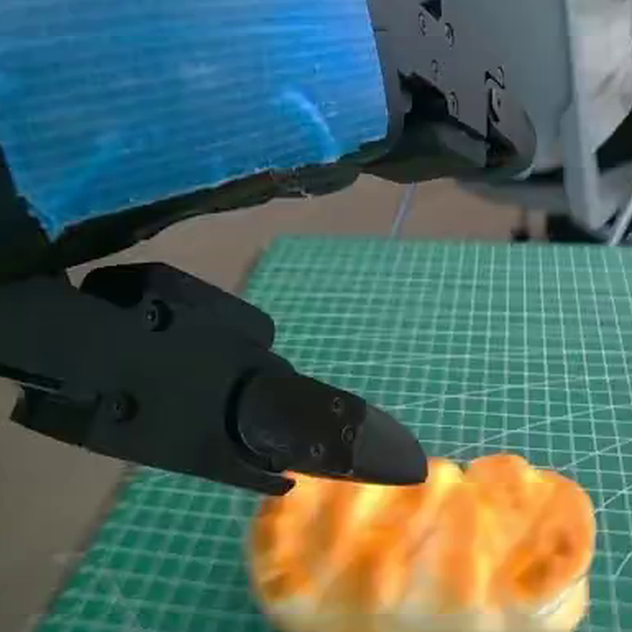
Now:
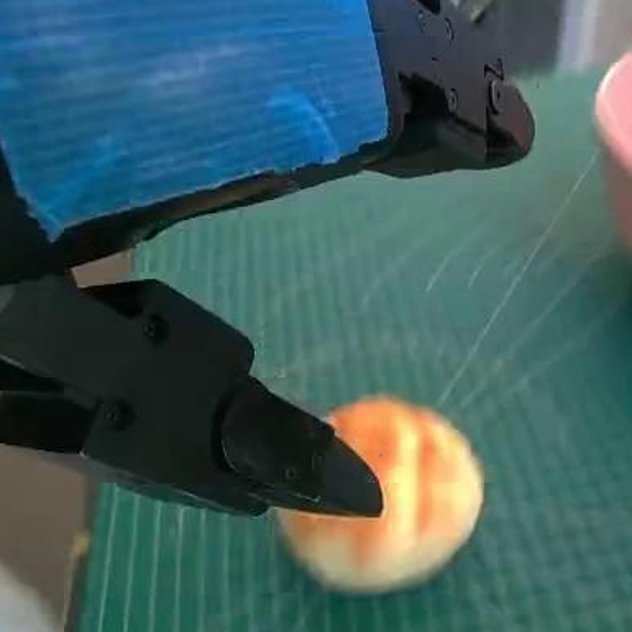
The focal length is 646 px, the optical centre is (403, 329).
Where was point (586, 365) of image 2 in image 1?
out of view
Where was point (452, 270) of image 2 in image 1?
[614, 526]
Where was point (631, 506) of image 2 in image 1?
out of view
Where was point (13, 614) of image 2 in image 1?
out of view
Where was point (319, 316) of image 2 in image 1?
hidden
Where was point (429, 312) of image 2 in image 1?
hidden
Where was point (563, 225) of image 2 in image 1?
out of view
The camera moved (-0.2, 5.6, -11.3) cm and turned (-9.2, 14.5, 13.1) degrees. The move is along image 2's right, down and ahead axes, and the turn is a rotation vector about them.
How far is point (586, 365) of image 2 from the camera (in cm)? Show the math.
Match in image 1: out of view, so can't triangulate
Estimated depth ~ 32.5 cm
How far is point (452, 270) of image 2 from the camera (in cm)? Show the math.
Match in image 1: (614, 526)
Lens distortion: small
Without the rotation = (614, 526) rotated by (9.2, -14.5, -13.1) degrees = (465, 380)
Disparity in y = 380 - 270 = 110 px
Pixels from centre = 380 - 329 = 51 px
Depth = (focal length * move down - pixels from centre * move ahead) / disparity = (646 * 5.6 - 51 * (-11.3)) / 110 = (3617.6 - (-576.3)) / 110 = 4193.9 / 110 = 38.1 cm
